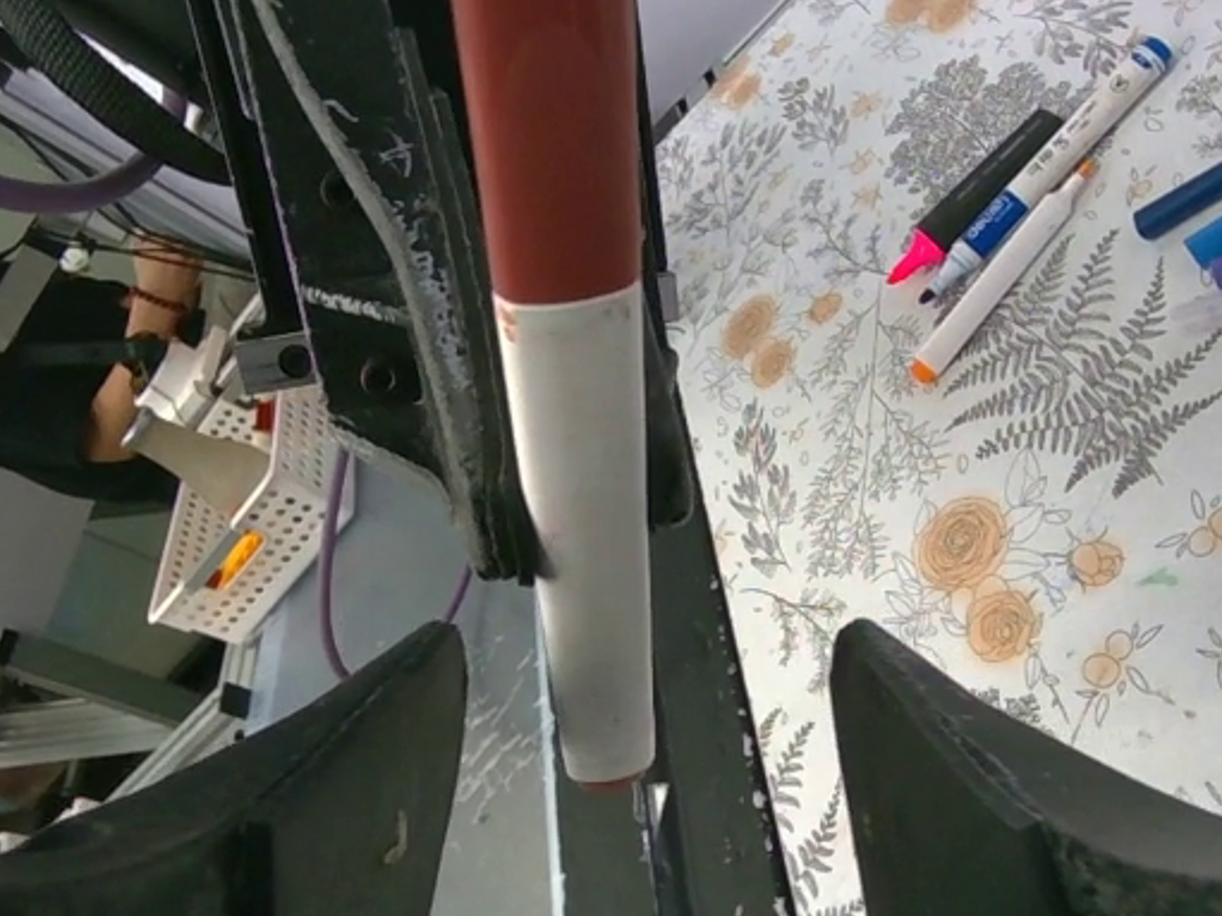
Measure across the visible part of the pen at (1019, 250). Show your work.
Real span ≈ 11.3 cm
Edge pixels: (916, 376), (1091, 164)
Span in pixels = √((1091 − 916)² + (376 − 164)²) = 275 px
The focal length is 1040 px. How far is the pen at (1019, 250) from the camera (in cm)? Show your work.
Depth = focal length × real span ÷ span in pixels = 1040 × 11.3 ÷ 275 = 42.7 cm
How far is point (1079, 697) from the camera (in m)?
0.337
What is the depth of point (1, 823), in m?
2.464
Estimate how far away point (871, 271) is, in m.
0.510
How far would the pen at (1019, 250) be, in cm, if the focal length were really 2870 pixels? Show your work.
Depth = focal length × real span ÷ span in pixels = 2870 × 11.3 ÷ 275 = 117.9 cm
